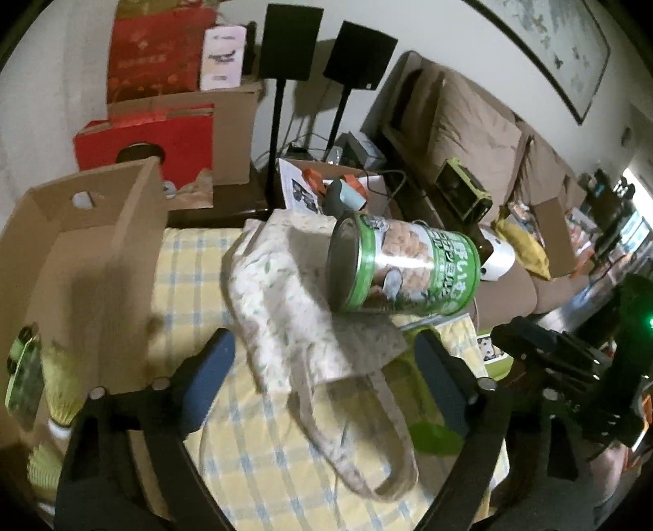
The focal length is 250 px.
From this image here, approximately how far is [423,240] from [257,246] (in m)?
0.163

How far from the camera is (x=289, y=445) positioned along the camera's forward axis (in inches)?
6.64

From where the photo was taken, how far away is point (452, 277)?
22.2 centimetres

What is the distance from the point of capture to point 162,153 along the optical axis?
1.301 feet

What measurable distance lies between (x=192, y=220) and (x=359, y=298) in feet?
1.577

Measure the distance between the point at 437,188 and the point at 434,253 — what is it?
0.430 meters

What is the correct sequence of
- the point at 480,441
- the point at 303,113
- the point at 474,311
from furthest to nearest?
the point at 303,113, the point at 474,311, the point at 480,441

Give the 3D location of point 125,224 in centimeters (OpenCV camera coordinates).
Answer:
(-15.7, -3.1, 15.1)

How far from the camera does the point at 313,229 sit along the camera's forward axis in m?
0.326

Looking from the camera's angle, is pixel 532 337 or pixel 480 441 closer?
pixel 480 441

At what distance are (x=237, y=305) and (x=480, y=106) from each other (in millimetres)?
1009

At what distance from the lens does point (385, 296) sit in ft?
0.702

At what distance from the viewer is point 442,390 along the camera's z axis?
0.266 ft

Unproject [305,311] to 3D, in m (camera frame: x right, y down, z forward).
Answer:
(-0.018, 0.044, 0.226)

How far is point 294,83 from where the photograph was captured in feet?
2.491

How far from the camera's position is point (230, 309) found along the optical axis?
0.774 feet

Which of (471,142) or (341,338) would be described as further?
(471,142)

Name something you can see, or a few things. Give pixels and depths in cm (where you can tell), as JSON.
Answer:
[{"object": "floral tote bag", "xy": [294, 311], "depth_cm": 22.3}, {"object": "green tin", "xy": [404, 270], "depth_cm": 20.9}, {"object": "shuttlecock", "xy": [61, 384]}]
